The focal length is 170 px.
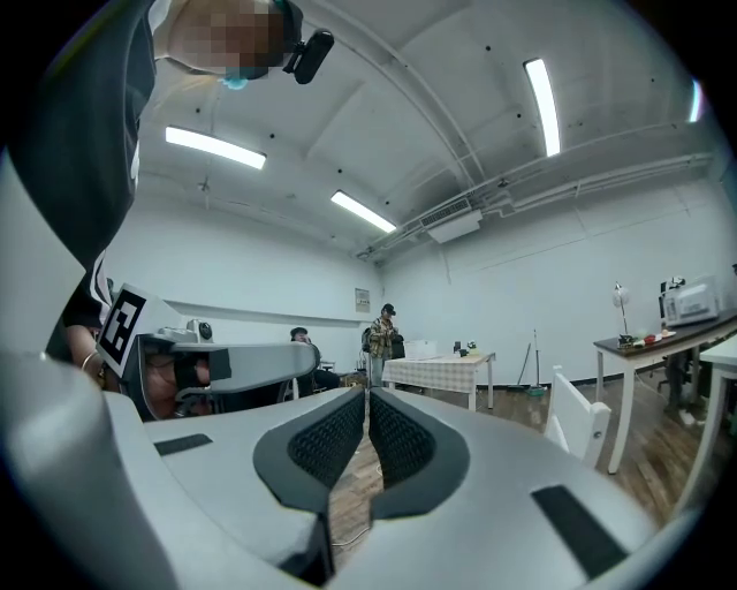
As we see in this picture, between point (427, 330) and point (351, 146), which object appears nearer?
point (351, 146)

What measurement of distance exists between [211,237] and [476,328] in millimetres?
4753

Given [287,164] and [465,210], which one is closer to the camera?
[287,164]

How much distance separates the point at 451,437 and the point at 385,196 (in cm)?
338.4

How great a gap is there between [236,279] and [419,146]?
133.32 inches

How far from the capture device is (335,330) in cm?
348.8

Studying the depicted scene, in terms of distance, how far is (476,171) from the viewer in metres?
2.266

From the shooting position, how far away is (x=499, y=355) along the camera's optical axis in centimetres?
244.6

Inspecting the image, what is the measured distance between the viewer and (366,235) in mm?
3860

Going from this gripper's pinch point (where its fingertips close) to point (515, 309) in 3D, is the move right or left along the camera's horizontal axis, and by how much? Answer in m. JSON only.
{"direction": "right", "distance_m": 2.453}

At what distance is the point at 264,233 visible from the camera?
273.9 cm

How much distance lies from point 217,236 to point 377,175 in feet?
9.055

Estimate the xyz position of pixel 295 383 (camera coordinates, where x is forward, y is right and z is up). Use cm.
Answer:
(187.9, -87.3, -101.1)

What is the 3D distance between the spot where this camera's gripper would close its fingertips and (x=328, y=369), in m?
2.655

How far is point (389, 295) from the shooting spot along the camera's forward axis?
4405 mm

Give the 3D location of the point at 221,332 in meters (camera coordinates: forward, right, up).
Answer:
(2.115, -2.186, -0.497)

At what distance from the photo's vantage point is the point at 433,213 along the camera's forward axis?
8.952ft

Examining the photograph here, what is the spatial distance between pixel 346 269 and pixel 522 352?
12.324 ft

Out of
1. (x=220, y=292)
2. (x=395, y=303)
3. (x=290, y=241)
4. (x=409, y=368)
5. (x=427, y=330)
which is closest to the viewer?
(x=409, y=368)

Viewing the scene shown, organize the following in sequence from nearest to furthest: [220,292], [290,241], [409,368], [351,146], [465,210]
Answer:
[409,368], [351,146], [220,292], [465,210], [290,241]

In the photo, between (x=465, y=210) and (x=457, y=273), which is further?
(x=457, y=273)

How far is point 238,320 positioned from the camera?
2321 millimetres

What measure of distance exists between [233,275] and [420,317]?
3633mm

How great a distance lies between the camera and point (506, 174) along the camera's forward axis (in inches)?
66.69

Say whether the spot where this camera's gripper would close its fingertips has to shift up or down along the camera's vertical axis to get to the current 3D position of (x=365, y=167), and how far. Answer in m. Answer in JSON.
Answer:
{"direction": "up", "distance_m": 2.054}

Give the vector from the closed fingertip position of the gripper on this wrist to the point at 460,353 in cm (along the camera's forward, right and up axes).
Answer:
(165.6, 103.8, -55.2)

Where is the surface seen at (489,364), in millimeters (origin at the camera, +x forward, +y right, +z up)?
(1866, 1555, -836)
